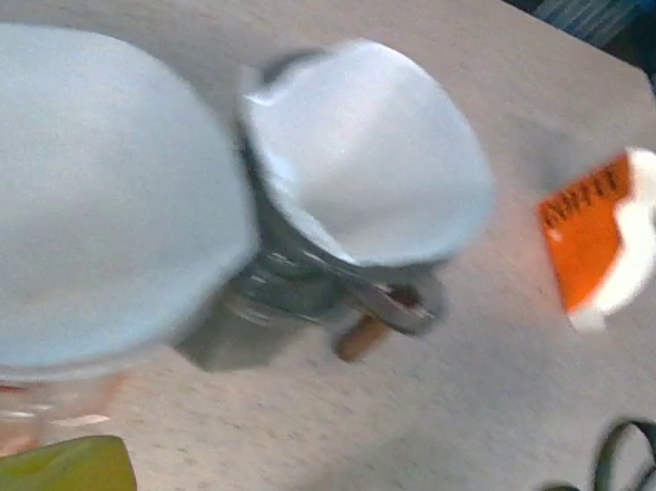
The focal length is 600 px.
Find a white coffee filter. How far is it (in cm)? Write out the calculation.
Location: (375, 169)
Endpoints: (320, 54), (416, 261)
Span in pixels = sqrt((416 - 320)^2 + (261 - 54)^2) = 228 px
Real span: about 8.5 cm
Distance = focal length * real span / span in pixels = 600 * 8.5 / 228 = 22.4 cm
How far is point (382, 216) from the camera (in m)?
0.24
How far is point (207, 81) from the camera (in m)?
0.42
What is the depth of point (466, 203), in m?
0.25
